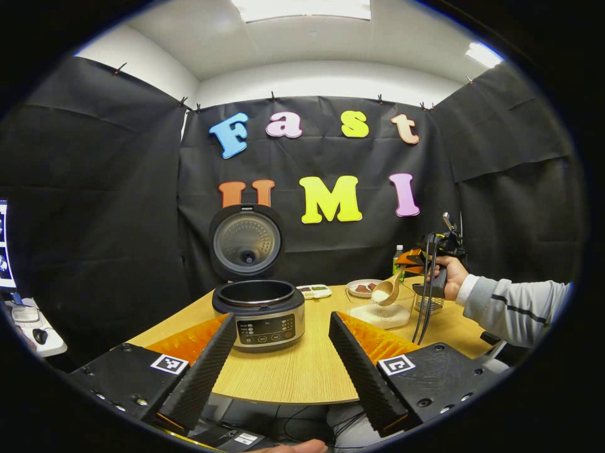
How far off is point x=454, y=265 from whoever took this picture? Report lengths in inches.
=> about 13.9 in
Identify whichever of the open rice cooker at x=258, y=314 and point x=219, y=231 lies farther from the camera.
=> point x=219, y=231
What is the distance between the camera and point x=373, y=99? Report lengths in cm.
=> about 119.7 cm
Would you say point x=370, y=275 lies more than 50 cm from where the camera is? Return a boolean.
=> true
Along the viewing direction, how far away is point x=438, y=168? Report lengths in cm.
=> about 114.4 cm
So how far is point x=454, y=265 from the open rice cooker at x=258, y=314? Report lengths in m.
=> about 0.455 m
